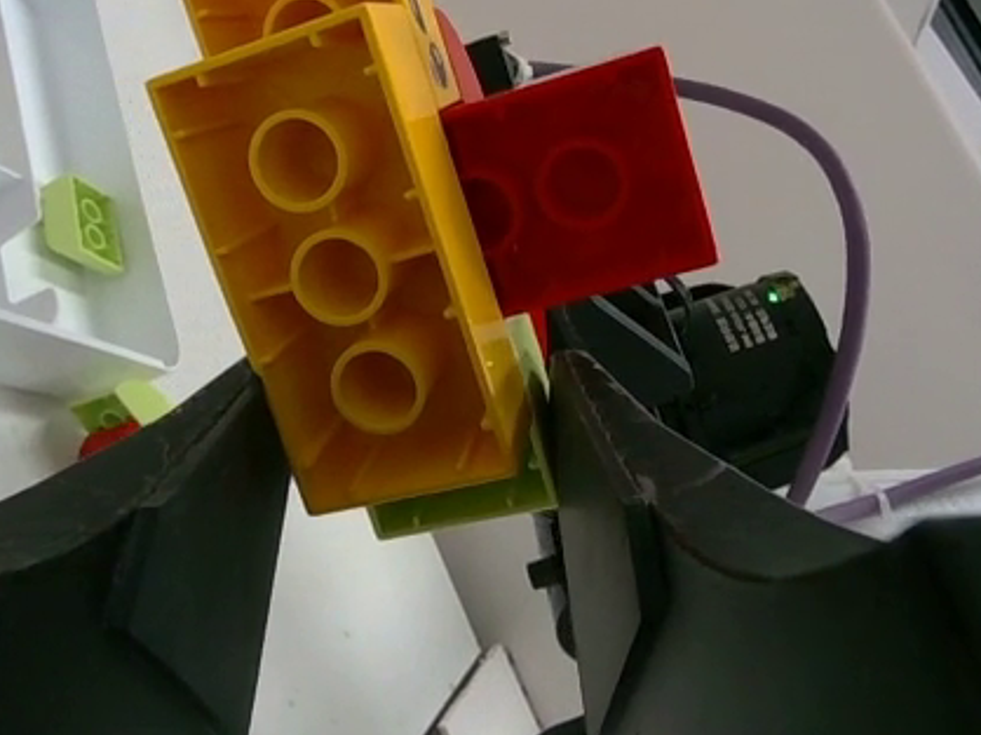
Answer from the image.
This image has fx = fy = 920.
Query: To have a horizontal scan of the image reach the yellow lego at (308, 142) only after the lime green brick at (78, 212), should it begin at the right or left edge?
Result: Left
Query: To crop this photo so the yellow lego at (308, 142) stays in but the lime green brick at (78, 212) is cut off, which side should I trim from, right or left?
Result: Left
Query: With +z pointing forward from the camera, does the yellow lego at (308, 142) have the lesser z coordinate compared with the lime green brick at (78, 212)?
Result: Yes
